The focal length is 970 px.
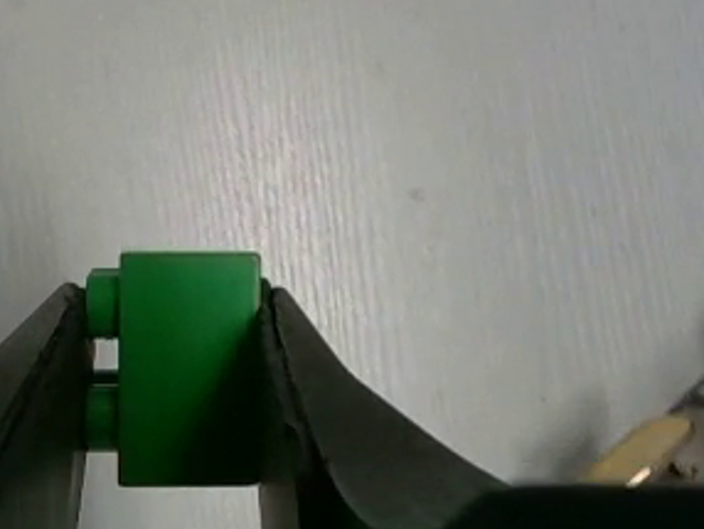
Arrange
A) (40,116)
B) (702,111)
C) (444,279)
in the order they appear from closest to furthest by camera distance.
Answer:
(40,116), (444,279), (702,111)

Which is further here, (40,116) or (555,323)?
(555,323)

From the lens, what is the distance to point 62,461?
0.346 feet

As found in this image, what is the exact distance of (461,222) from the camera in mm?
335

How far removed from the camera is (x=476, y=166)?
337mm

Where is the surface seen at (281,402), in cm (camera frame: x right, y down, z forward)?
(-0.8, 1.4, 10.2)

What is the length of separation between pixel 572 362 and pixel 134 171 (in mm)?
162

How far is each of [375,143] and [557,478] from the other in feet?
0.419

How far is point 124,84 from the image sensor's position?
12.14 inches

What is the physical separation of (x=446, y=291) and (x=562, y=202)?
0.052m

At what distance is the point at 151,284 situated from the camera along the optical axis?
0.131 metres

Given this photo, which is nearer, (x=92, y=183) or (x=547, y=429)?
(x=92, y=183)

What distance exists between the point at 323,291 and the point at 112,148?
0.084 meters

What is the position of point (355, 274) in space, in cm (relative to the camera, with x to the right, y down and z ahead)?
(0.0, 0.3, 32.5)

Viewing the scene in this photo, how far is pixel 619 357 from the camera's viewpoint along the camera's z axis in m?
0.347

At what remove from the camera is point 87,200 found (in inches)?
11.99

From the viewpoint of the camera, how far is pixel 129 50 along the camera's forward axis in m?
0.309

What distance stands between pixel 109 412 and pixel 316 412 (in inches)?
1.78

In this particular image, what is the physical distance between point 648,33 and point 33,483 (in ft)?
1.023

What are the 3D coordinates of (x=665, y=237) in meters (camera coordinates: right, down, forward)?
(0.108, -0.010, 0.353)

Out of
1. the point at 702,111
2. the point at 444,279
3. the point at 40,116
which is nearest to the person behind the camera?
the point at 40,116

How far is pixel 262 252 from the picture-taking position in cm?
31.8

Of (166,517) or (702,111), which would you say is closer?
(166,517)
